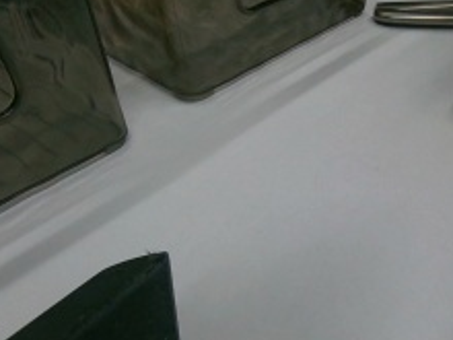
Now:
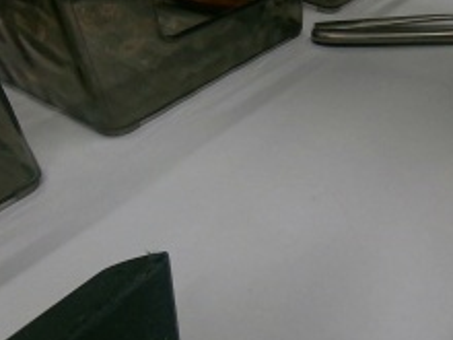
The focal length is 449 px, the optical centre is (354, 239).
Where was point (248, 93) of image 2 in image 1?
[312, 68]
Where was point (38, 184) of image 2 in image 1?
[124, 141]
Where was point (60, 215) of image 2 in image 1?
[143, 170]
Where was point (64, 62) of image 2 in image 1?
[152, 29]
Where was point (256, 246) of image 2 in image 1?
[320, 210]
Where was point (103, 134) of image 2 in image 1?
[181, 99]
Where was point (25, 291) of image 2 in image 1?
[115, 236]
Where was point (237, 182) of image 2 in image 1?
[303, 150]
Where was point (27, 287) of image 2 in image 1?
[116, 232]
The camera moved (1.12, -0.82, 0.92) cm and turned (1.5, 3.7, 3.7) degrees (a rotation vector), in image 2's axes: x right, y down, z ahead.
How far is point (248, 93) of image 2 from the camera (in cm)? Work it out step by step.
In image 1: (312, 68)
Lens distortion: small
Without the rotation = (312, 68) rotated by (-1.5, -3.7, -3.7) degrees = (272, 84)
Disparity in x = 272 - 248 = 24 px
Pixels from centre = 272 - 354 = -82 px
Depth = (focal length * move right - pixels from centre * move ahead) / disparity = (449 * 1.12 - (-82) * 0.92) / 24 = (502.88 - (-75.44)) / 24 = 578.32 / 24 = 24.1 cm
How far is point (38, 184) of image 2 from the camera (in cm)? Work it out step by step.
In image 1: (124, 141)
Lens distortion: small
Without the rotation = (124, 141) rotated by (-1.5, -3.7, -3.7) degrees = (82, 166)
Disparity in x = 82 - 38 = 44 px
Pixels from centre = 82 - 354 = -272 px
Depth = (focal length * move right - pixels from centre * move ahead) / disparity = (449 * 1.12 - (-272) * 0.92) / 44 = (502.88 - (-250.24)) / 44 = 753.12 / 44 = 17.1 cm
